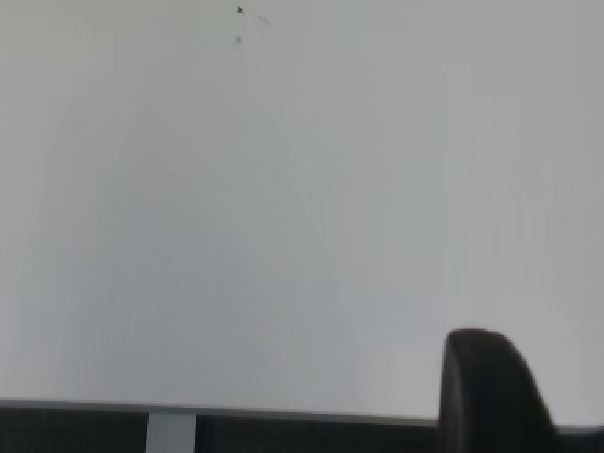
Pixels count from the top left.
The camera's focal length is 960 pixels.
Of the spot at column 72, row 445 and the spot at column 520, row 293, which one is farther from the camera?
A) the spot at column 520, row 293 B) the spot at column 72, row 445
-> B) the spot at column 72, row 445
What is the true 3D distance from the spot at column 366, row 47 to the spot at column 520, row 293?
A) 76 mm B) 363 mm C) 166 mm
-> C) 166 mm
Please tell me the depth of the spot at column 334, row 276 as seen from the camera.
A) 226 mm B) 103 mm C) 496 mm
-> C) 496 mm
